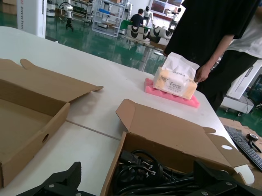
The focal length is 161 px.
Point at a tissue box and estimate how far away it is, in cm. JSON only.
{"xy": [176, 81], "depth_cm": 62.1}
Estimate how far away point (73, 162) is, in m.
0.294
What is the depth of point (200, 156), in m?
0.330
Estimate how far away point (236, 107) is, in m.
2.268
